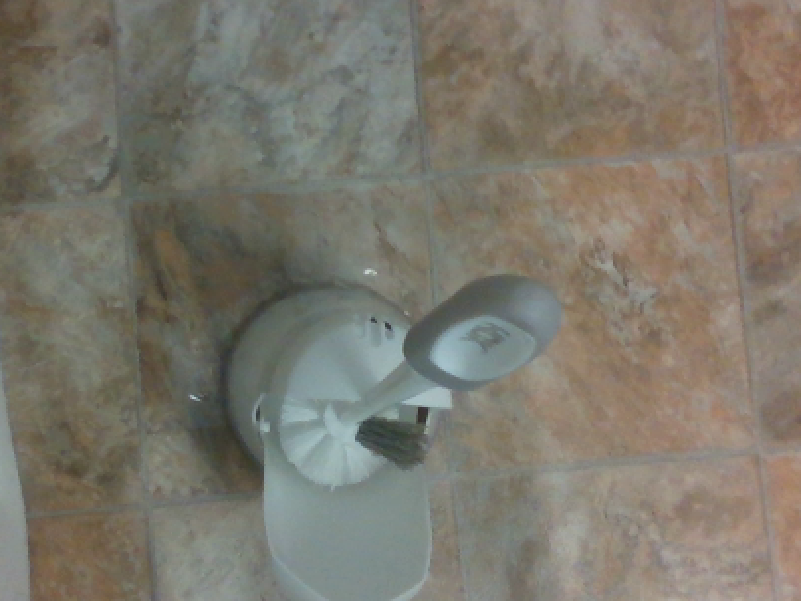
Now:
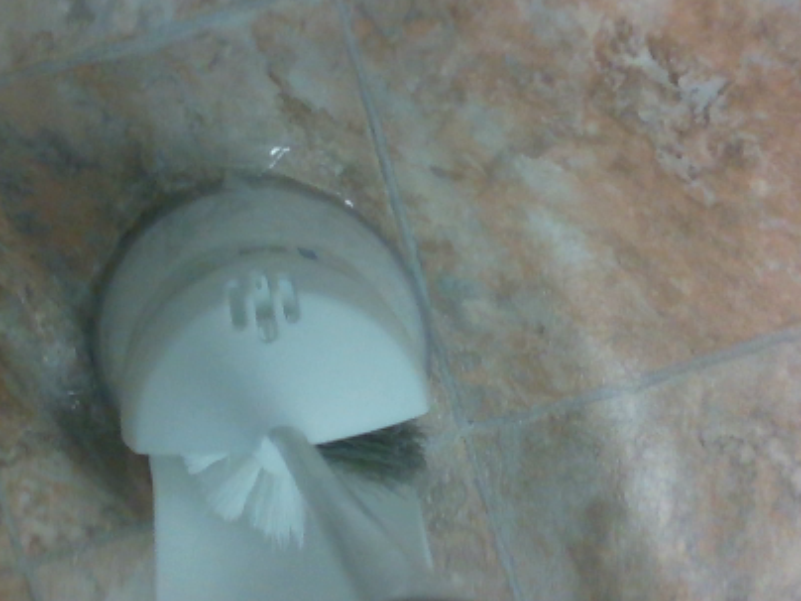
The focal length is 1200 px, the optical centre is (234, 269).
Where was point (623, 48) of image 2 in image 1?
[596, 256]
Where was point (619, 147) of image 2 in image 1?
[584, 316]
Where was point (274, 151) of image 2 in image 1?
[367, 272]
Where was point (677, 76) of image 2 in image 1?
[627, 280]
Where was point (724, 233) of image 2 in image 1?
[641, 385]
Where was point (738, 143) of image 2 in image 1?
[658, 330]
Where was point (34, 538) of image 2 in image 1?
[157, 488]
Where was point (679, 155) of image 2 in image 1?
[620, 329]
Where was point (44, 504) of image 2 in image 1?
[169, 466]
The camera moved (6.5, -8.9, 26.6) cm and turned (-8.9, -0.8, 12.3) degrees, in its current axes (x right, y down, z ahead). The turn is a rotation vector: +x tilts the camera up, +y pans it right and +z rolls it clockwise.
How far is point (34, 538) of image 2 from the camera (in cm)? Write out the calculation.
In image 1: (157, 488)
Lens distortion: small
Corrected for the turn = (157, 488) rotated by (8.9, 0.8, -12.3) degrees = (203, 310)
Disparity in y = 310 − 538 = -228 px
Pixels from centre = 310 − 269 = 41 px
Depth = (focal length × move down − pixels from centre × move ahead) ÷ disparity = (1200 × (-8.9) − 41 × 26.6) ÷ (-228) = (-10680 − 1090.6) ÷ (-228) = -11770.6 ÷ (-228) = 51.6 cm
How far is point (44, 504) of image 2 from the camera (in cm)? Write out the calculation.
In image 1: (169, 466)
Lens distortion: small
Corrected for the turn = (169, 466) rotated by (8.9, 0.8, -12.3) degrees = (210, 287)
Disparity in y = 287 − 504 = -217 px
Pixels from centre = 287 − 269 = 18 px
Depth = (focal length × move down − pixels from centre × move ahead) ÷ disparity = (1200 × (-8.9) − 18 × 26.6) ÷ (-217) = (-10680 − 478.8) ÷ (-217) = -11158.8 ÷ (-217) = 51.4 cm
